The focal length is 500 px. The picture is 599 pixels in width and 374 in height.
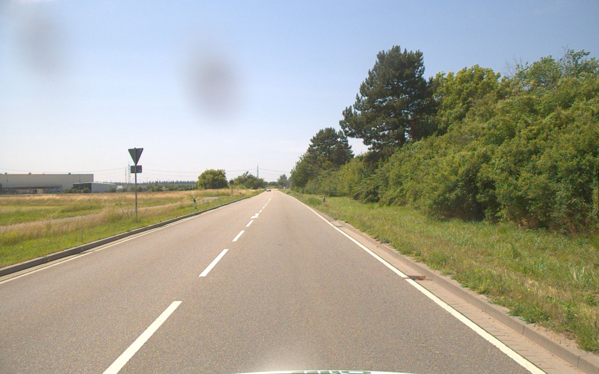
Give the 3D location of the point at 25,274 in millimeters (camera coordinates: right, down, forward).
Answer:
(-5769, 1788, 10417)

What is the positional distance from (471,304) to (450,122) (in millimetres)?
34102

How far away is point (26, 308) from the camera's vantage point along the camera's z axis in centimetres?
707

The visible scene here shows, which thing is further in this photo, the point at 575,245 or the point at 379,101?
the point at 379,101

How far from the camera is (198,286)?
802 centimetres

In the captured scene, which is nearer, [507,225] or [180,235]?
[507,225]

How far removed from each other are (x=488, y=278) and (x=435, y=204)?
517 inches

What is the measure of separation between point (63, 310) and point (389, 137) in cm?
3598

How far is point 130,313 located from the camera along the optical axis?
6.31 m

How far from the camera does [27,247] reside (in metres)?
13.8

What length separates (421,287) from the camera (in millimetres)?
7983

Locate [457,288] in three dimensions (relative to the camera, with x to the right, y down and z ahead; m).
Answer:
(2.32, 1.50, 7.63)

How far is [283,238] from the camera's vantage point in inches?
617

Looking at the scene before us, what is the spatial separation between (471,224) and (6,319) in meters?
14.3

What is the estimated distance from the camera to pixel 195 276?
890 centimetres

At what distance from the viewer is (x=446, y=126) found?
41.1 m

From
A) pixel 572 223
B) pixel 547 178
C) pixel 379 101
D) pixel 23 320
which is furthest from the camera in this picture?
pixel 379 101

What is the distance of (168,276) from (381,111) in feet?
129

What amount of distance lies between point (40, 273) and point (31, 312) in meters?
4.27

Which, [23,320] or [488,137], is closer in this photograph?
[23,320]

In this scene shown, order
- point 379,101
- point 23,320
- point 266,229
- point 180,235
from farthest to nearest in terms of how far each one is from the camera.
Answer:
point 379,101, point 266,229, point 180,235, point 23,320

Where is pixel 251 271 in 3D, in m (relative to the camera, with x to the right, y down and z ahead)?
(-0.98, 1.56, 9.43)

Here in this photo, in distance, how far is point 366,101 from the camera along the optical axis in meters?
43.8
